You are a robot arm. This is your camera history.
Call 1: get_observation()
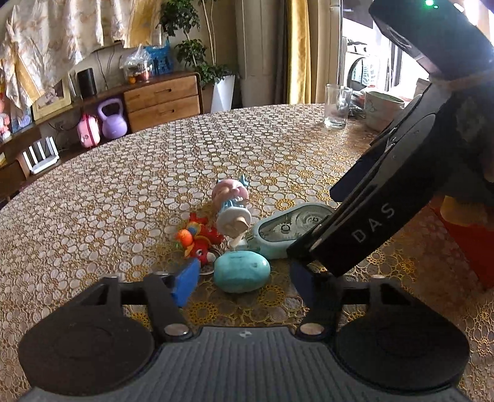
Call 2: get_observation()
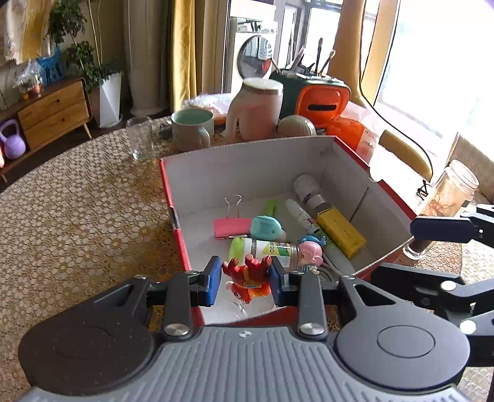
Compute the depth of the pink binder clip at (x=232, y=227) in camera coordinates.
Roughly 29.6 cm.
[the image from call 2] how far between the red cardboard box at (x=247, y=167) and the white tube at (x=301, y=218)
approx 10.4 cm
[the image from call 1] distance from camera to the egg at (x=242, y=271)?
It's roughly 14.7 cm from the lens.
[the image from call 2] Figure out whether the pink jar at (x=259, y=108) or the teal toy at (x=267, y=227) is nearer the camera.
The closer one is the teal toy.
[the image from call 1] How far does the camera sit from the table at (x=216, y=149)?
33.9 cm or so.
